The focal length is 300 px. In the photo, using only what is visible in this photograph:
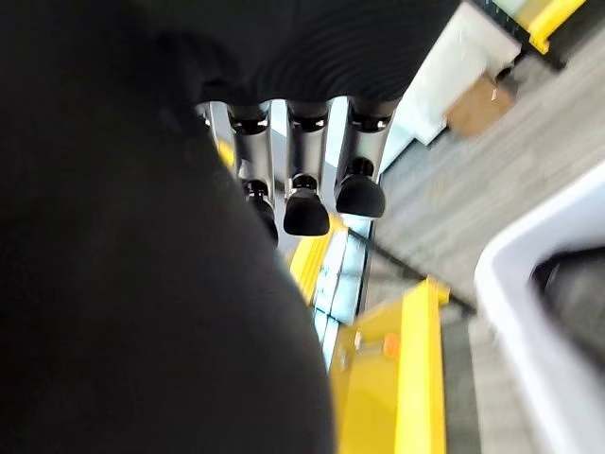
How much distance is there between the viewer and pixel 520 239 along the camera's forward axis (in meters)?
0.320

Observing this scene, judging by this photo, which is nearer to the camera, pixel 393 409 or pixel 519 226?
pixel 519 226

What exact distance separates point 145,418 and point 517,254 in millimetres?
394

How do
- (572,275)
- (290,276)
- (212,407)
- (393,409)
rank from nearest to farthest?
(212,407), (290,276), (572,275), (393,409)

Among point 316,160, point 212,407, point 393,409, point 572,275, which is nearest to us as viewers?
point 212,407

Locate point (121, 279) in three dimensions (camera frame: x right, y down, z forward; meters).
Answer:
(-0.025, 0.006, 0.045)

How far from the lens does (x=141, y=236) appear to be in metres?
0.047

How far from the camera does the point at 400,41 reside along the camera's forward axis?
0.067 metres

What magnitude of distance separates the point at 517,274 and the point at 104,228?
405 mm

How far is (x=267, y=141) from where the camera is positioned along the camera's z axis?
0.404ft

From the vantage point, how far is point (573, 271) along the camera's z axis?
0.942 ft

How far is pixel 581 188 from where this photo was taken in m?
0.281

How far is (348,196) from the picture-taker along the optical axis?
12.1cm

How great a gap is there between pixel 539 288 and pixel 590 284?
0.150 ft

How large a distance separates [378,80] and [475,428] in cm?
86.9

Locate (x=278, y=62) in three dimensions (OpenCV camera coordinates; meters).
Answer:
(-0.002, -0.040, 0.067)

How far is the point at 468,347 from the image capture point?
808mm

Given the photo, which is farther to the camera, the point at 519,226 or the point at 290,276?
the point at 519,226

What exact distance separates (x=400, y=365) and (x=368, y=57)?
798mm

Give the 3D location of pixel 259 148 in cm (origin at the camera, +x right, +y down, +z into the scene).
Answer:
(-1.2, -3.8, 12.2)

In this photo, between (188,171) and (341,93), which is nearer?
(188,171)

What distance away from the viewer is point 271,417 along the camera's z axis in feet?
0.172

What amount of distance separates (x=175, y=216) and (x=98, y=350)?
0.075 feet
